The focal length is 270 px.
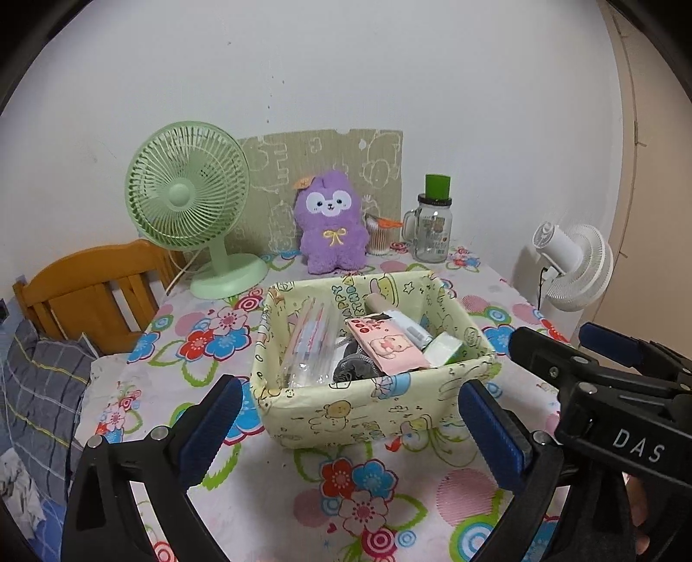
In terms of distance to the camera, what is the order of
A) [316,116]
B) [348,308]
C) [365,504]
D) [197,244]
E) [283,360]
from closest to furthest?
[365,504] < [283,360] < [348,308] < [197,244] < [316,116]

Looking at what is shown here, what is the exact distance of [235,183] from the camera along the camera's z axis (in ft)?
1.140

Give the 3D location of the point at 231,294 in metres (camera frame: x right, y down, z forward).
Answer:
(-0.220, -0.015, 0.465)

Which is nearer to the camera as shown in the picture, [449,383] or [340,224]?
[449,383]

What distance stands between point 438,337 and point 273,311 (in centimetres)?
16.6

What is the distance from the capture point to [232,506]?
0.170 metres

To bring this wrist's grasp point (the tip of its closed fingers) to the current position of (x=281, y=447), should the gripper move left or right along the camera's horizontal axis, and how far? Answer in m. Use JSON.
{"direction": "left", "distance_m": 0.065}

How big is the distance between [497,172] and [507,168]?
0.138 ft

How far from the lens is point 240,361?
0.327 m

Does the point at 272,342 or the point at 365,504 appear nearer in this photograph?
the point at 365,504

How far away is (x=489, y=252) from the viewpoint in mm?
731

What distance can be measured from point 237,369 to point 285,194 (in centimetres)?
41.1

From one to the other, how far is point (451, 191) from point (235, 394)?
68.4 centimetres

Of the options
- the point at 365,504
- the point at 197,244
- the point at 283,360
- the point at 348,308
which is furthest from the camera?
the point at 197,244

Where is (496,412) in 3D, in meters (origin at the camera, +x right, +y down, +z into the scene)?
(0.053, 0.039, 0.079)

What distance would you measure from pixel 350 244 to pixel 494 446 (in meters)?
0.465

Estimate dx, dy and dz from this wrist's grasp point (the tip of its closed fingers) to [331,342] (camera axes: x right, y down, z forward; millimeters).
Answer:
(-17, 5, 126)

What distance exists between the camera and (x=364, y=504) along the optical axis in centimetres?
17.9

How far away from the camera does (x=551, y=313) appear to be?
37.89 inches

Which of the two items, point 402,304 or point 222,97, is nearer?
point 402,304

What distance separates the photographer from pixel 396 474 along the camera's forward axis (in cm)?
20.1

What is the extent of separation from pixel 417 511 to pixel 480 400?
16.2 centimetres

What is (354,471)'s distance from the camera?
206 mm

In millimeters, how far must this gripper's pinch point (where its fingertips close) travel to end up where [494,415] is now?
74

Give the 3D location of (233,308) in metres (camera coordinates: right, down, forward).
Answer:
(-0.199, 0.012, 0.431)

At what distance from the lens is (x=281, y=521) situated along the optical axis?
16.3 cm

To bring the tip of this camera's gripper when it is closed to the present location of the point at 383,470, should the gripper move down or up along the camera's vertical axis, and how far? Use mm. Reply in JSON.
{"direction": "down", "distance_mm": 118}
